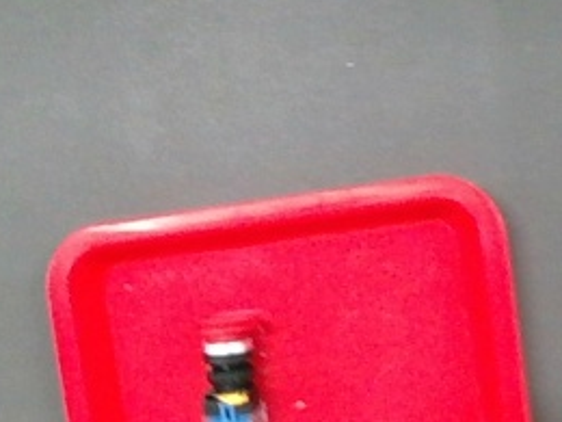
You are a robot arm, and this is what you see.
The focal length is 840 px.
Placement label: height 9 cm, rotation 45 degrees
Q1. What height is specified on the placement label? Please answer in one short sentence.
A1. The specified height is 9 cm.

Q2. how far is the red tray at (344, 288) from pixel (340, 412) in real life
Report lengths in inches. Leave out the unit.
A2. 2.9

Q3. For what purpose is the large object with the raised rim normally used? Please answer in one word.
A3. Holding

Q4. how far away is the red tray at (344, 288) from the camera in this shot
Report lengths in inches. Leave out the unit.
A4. 19.4

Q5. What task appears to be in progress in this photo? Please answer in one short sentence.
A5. No particular task is clearly in progress, although a small item is resting in a tray.

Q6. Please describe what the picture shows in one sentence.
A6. The picture shows a red tray with rounded corners on a grey surface, containing a small, blurry, multicoloured object.

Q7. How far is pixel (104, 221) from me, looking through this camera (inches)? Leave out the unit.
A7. 20.5

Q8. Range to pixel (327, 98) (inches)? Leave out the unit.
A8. 19.6

